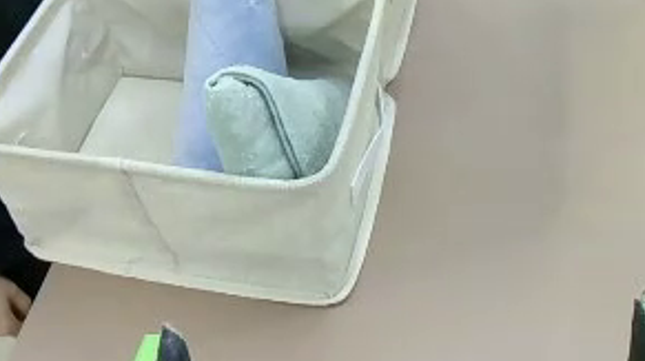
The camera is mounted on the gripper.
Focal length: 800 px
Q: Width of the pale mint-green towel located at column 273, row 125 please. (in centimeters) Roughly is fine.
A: To fit around the pale mint-green towel located at column 273, row 125, the fingers should spread 6 cm.
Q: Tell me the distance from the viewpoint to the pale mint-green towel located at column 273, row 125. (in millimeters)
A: The pale mint-green towel located at column 273, row 125 lies at roughly 486 mm from the camera.
